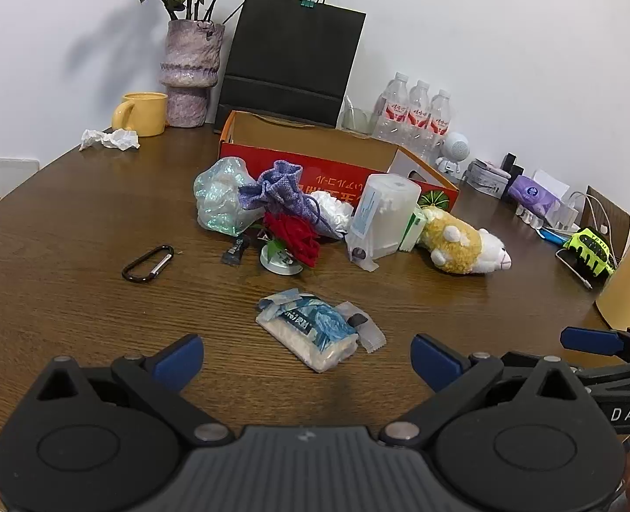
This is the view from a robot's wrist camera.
How far does the point at (88, 251) lie from the point of view of this shot (inches)? Return JSON.
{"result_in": 9.7}
The point at (402, 105): how much farther than the point at (161, 396) (inches)? Return JSON.
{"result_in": 25.6}
Can you tell how far the tissue pack at (309, 329) is from the camera (inches)? Return JSON.
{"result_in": 8.6}
closest to cam between the point at (305, 369) and the point at (583, 216)? Return JSON.
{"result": "point at (305, 369)"}
What's the distance to the point at (418, 149) from the camera position (inches)? Return JSON.
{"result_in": 31.5}
